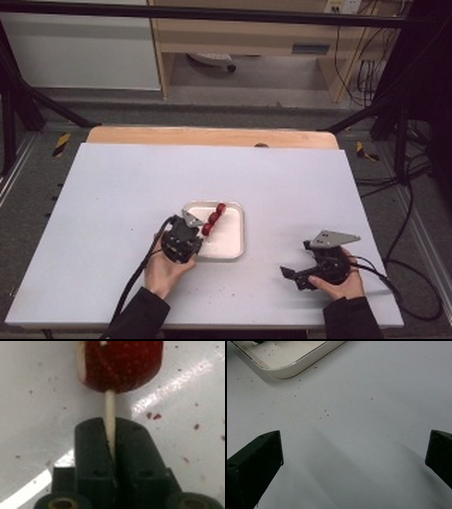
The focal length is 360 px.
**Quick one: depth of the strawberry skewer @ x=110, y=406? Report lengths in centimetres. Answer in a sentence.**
Along the camera's viewing axis, the strawberry skewer @ x=110, y=406 is 9.2cm out.

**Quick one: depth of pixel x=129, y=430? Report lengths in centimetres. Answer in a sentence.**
Along the camera's viewing axis, pixel x=129, y=430 is 9.5cm out.

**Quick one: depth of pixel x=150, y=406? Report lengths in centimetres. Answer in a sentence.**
Along the camera's viewing axis, pixel x=150, y=406 is 12.2cm out.

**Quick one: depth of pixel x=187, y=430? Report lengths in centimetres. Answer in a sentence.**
Along the camera's viewing axis, pixel x=187, y=430 is 12.1cm out.

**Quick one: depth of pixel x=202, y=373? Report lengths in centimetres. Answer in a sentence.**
Along the camera's viewing axis, pixel x=202, y=373 is 12.9cm out.

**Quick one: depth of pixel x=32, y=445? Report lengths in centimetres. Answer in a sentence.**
Along the camera's viewing axis, pixel x=32, y=445 is 11.4cm out.

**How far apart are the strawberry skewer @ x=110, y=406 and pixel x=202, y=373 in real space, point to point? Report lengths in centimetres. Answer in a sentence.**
The estimated distance from pixel x=202, y=373 to the strawberry skewer @ x=110, y=406 is 5.0cm.

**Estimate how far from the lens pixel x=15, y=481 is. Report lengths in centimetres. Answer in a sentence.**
The distance from the camera to pixel x=15, y=481 is 10.9cm.

